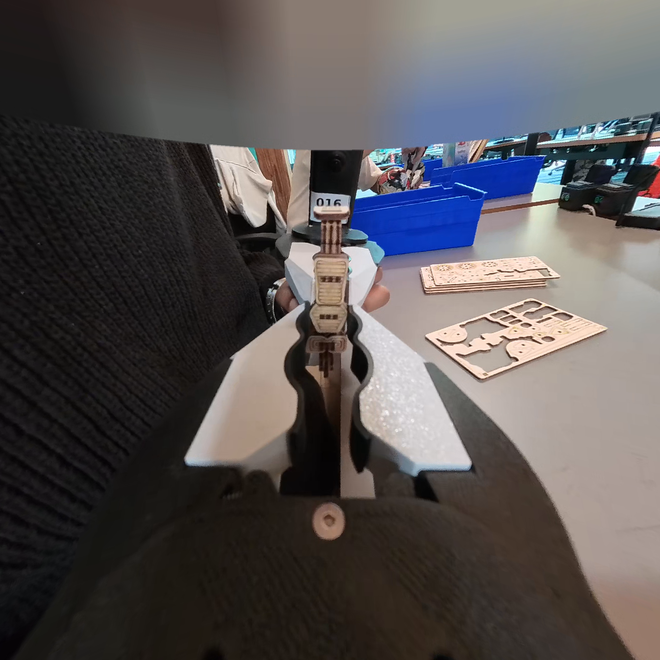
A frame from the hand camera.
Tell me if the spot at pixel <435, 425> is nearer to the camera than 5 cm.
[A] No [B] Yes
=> A
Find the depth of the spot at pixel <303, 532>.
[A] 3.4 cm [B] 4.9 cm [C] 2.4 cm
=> B
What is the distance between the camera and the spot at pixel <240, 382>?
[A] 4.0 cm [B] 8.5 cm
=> B
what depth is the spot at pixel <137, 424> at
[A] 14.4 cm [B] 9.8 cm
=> A
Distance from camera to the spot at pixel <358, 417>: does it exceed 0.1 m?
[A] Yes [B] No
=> B
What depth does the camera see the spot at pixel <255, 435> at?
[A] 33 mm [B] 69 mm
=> B
